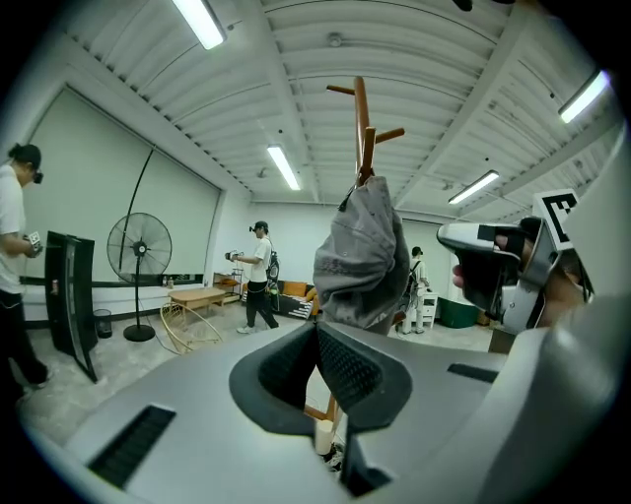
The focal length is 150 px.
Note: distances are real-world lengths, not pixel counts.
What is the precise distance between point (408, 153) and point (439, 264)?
353.3 cm

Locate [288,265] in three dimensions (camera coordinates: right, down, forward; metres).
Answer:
(-0.897, 0.455, 4.418)

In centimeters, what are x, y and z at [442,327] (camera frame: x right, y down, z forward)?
(340.8, 213.0, 313.5)

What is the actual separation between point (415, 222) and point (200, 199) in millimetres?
6134

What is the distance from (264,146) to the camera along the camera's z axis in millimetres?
2499

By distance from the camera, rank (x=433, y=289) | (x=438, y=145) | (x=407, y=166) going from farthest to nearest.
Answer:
(x=433, y=289), (x=407, y=166), (x=438, y=145)

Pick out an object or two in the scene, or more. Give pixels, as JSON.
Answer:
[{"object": "bag", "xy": [365, 257]}]

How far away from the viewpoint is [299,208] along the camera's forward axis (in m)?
4.62

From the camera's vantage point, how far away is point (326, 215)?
14.628 ft

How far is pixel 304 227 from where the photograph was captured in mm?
4506

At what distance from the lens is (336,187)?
392.5 centimetres

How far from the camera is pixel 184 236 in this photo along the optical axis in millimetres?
2831

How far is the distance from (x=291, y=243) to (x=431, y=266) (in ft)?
14.44

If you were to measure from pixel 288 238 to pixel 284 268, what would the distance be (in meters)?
0.92

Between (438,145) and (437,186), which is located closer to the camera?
(438,145)

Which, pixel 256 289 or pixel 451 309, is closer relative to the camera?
pixel 256 289

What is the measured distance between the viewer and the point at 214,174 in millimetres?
3067

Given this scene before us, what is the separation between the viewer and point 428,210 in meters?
3.94
